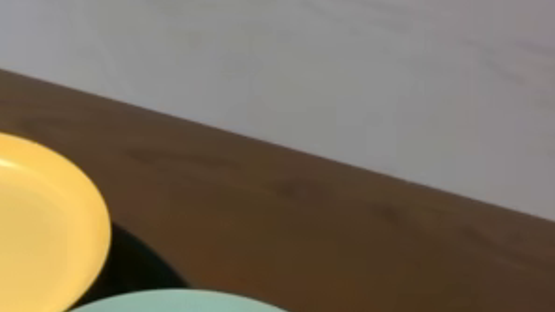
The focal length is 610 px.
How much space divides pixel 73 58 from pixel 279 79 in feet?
0.692

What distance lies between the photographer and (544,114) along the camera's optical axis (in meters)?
0.589

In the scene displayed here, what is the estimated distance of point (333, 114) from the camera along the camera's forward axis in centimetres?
60.7

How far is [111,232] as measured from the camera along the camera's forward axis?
1.138 ft

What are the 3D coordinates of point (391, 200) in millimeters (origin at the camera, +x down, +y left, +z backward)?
(38, -90, -526)

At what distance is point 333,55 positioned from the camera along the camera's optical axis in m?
0.582

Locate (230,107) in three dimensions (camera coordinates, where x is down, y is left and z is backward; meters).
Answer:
(-0.048, 0.048, -0.614)

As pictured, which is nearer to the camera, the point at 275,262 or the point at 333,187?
the point at 275,262

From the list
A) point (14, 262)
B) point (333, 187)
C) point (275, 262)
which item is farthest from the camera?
point (333, 187)

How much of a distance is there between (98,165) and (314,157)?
0.653ft

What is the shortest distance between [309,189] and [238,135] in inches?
3.78

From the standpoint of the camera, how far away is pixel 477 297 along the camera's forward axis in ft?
1.427

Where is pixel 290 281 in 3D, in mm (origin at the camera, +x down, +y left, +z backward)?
(81, -7, -397)

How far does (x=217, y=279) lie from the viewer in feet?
1.243

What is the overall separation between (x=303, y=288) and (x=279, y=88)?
25.5cm

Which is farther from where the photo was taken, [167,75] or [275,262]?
[167,75]

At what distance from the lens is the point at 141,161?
0.485 meters

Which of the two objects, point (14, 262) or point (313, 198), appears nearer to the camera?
point (14, 262)

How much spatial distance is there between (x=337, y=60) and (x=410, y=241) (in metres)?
0.191

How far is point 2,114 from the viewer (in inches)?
19.47

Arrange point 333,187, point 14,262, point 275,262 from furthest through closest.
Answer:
1. point 333,187
2. point 275,262
3. point 14,262

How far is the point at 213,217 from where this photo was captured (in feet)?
1.442

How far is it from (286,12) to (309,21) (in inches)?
0.86
